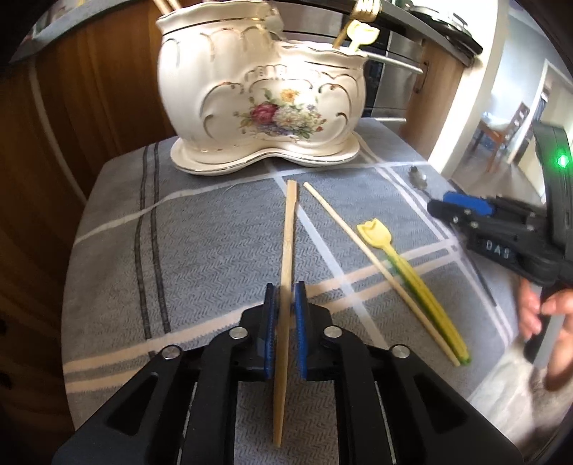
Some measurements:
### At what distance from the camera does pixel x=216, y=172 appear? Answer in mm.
166 mm

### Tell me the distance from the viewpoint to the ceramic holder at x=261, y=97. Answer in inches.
5.2 in

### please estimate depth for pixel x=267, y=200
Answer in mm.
178 mm

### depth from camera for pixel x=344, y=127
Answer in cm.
15.9 cm

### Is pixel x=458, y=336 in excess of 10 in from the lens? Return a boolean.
False

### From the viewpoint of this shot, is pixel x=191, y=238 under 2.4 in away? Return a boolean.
False

